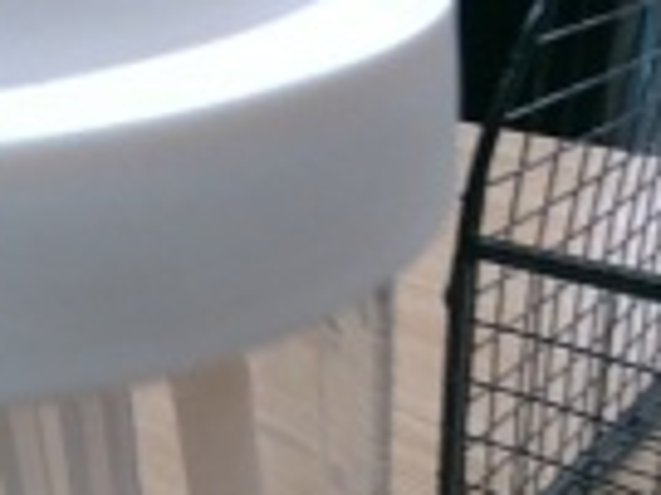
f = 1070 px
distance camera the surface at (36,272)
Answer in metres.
about 0.071 metres
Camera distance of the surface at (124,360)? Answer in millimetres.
about 75 millimetres
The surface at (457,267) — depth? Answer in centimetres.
about 21.1 centimetres
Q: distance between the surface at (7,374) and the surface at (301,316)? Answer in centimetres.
about 2.3 centimetres
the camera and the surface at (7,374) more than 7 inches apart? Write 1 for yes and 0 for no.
0
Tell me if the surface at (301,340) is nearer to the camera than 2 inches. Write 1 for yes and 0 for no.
0
